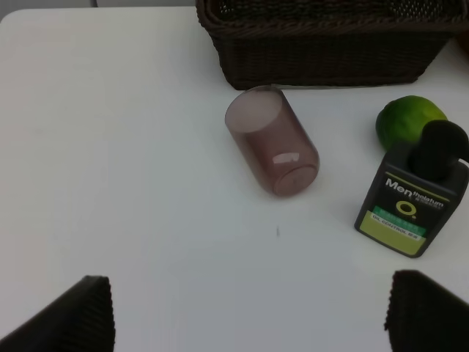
Rotating the image by a half turn, which half holds the dark bottle at 413,202, left or right? Return JSON. -> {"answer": "left"}
If the cup at 273,151 were moved to the other side of the dark bottle at 413,202, which way would it travel in the picture, right or left? Return JSON. -> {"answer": "right"}
Using clock directions with 12 straight ahead, is the green fruit at 406,116 nearer 3 o'clock or 9 o'clock for someone behind the camera facing the same way? Return JSON. -> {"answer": "3 o'clock"}
A scan reads the image's pixels row by row starting from the bottom. Which does it reach first, the dark bottle at 413,202 or the green fruit at 406,116? Return JSON. -> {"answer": "the dark bottle"}
In a horizontally flipped copy of this image, which side of the green fruit at 406,116 would the cup at 273,151 be on, left or right? Return JSON. -> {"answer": "right"}
